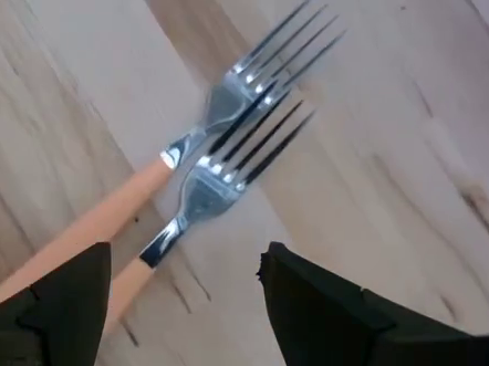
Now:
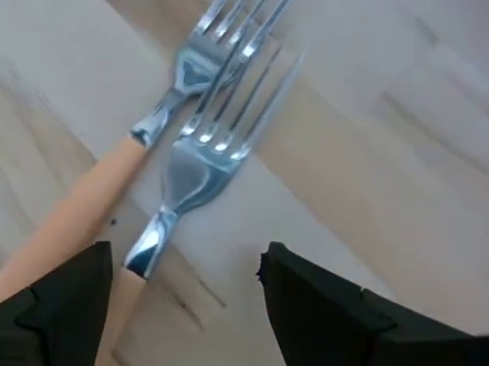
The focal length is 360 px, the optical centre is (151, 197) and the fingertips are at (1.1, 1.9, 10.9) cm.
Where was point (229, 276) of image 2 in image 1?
[218, 277]
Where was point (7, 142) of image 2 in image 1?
[63, 142]
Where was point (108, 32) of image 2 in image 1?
[160, 61]
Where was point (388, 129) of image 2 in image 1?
[370, 184]
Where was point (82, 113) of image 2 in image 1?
[127, 129]
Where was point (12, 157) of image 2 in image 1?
[66, 156]
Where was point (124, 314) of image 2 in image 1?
[132, 294]
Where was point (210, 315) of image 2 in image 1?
[198, 303]
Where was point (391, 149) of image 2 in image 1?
[367, 201]
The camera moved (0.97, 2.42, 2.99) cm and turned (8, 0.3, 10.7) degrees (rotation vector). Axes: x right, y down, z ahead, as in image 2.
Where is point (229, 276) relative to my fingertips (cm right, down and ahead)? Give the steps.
In image 1: (218, 277)
Lens distortion: small
With the camera's turn undone = (218, 277) rotated by (-8, -0.3, -10.7) degrees = (238, 317)
Disparity in y = 317 − 276 = 41 px
Pixels from centre = 317 − 197 = 120 px
Depth = (focal length × move down − pixels from centre × move ahead) ÷ disparity = (360 × 2.42 − 120 × 2.99) ÷ 41 = (871.2 − 358.8) ÷ 41 = 512.4 ÷ 41 = 12.5 cm
Right of the camera = (x − centre x) × depth ÷ focal length = (229 − 151) × 12.5 ÷ 360 = 2.7 cm
Down from the camera = (y − centre y) × depth ÷ focal length = (276 − 197) × 12.5 ÷ 360 = 2.7 cm
Offset = (right, down, depth) − fingertips = (2.7, 2.7, 12.5) − (1.1, 1.9, 10.9) = (1.6, 0.8, 1.6) cm
Between the fingers? maybe
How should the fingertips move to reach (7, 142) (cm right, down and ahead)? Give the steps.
In image 1: (63, 142)
Lens distortion: small
With the camera's turn undone = (63, 142) rotated by (-8, -0.3, -10.7) degrees = (58, 210)
Disparity in y = 210 − 142 = 68 px
Pixels from centre = 210 − 197 = 13 px
Depth = (focal length × move down − pixels from centre × move ahead) ÷ disparity = (360 × 2.42 − 13 × 2.99) ÷ 68 = (871.2 − 38.87) ÷ 68 = 832.33 ÷ 68 = 12.2 cm
Right of the camera = (x − centre x) × depth ÷ focal length = (7 − 151) × 12.2 ÷ 360 = -4.9 cm
Down from the camera = (y − centre y) × depth ÷ focal length = (142 − 197) × 12.2 ÷ 360 = -1.9 cm
Offset = (right, down, depth) − fingertips = (-4.9, -1.9, 12.2) − (1.1, 1.9, 10.9) = (-6.0, -3.8, 1.3) cm
Between the fingers? no
